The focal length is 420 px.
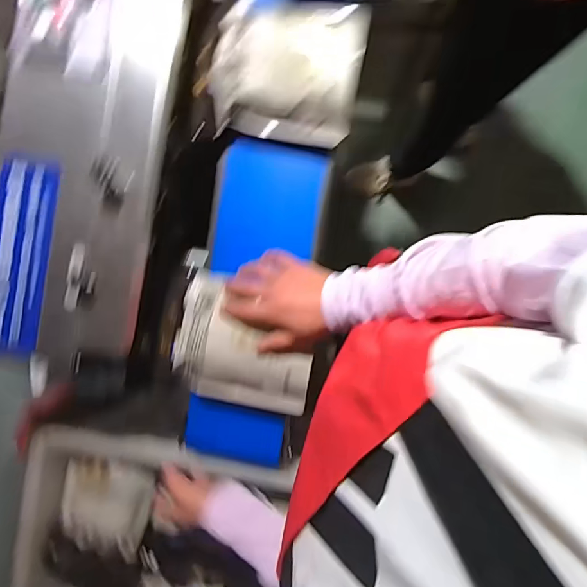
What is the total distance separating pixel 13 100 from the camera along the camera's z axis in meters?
0.491

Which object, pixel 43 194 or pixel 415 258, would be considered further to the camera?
pixel 43 194

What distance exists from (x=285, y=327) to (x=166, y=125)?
0.274 m

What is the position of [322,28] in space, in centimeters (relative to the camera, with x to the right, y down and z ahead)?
(3.4, -31.6, 50.1)

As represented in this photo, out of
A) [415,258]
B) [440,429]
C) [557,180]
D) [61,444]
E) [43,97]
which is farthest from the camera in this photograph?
[557,180]

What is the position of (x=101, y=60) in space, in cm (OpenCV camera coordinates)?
(-22.2, -27.1, 48.7)

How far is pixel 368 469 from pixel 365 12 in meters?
0.512

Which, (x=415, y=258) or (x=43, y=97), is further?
(x=43, y=97)

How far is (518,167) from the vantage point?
1298 millimetres

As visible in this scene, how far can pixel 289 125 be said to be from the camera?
1.772 feet

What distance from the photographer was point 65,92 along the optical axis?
483mm

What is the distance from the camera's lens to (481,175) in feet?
4.288

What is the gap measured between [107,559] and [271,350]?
0.484 metres

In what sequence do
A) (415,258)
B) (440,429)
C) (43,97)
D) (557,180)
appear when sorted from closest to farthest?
(440,429)
(415,258)
(43,97)
(557,180)

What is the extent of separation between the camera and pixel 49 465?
2.136 ft

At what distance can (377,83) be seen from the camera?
5.040 ft

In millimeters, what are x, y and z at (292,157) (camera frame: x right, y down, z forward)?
(-1, -184, 564)

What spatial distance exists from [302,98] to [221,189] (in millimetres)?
160

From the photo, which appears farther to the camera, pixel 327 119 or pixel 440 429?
pixel 327 119

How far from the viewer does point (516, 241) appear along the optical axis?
1.081ft

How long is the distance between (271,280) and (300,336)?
0.253ft

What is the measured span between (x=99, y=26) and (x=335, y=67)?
27.8cm

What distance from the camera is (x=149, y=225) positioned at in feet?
1.623
